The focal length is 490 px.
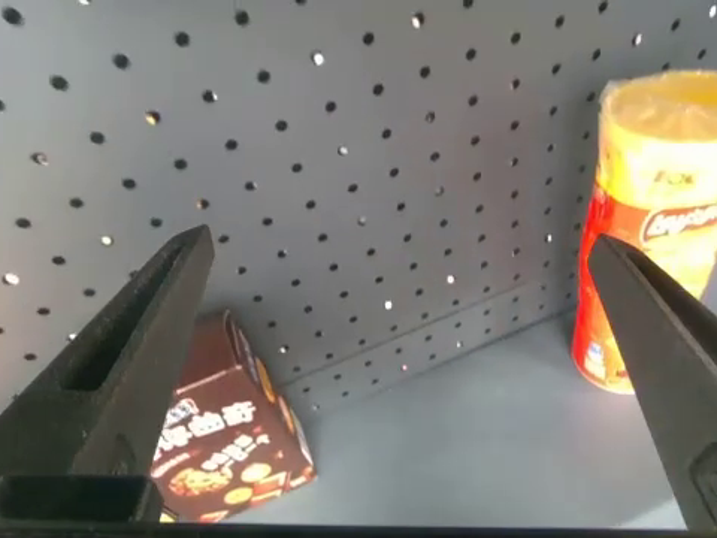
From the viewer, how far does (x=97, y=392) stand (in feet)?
0.26

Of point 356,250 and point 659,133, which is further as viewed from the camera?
point 356,250

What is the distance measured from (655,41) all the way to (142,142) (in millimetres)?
274

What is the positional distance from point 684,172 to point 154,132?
0.24m

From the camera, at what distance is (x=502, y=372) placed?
15.09 inches

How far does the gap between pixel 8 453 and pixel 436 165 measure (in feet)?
0.79

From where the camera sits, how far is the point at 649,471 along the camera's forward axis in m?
0.31

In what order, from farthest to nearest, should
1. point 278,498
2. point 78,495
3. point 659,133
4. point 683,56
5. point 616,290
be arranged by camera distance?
point 278,498, point 683,56, point 659,133, point 616,290, point 78,495

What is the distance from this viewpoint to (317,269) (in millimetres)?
292

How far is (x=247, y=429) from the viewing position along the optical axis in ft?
0.94

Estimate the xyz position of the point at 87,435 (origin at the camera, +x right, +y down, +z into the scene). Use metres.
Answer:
(-0.040, 0.025, 0.072)

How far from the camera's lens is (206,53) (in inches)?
7.83

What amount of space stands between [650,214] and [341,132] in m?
0.16

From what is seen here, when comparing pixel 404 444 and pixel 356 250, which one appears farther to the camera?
pixel 404 444

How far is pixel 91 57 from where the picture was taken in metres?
0.19

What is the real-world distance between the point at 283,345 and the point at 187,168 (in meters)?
0.14

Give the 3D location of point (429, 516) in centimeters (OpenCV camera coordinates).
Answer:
(4.8, 16.5, 32.2)

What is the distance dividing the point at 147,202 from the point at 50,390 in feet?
0.55

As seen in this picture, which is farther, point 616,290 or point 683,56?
point 683,56

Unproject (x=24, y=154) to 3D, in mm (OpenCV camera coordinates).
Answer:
(-137, -47, 201)

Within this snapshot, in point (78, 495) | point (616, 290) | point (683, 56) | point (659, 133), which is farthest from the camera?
point (683, 56)

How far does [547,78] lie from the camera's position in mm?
261

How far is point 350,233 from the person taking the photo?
28.4cm
